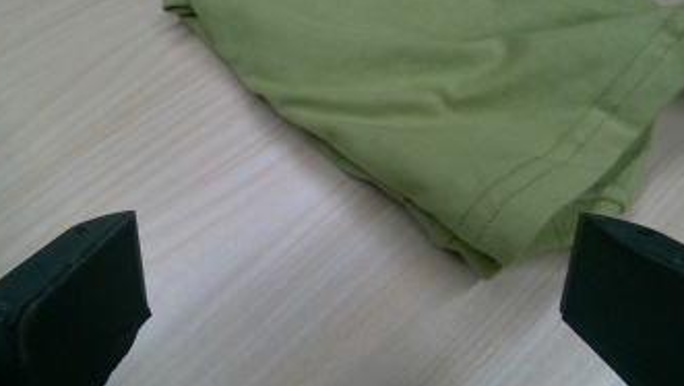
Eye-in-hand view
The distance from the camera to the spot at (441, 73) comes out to 196 millimetres.
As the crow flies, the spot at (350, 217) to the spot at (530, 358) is 80 millimetres.
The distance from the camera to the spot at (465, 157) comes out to 163 millimetres.
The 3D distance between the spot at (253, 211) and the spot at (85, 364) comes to 114 millimetres.
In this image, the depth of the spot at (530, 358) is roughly 154 millimetres.
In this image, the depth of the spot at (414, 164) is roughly 159 millimetres.
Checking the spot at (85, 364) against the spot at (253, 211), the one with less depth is the spot at (85, 364).
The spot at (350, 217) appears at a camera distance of 181 millimetres.
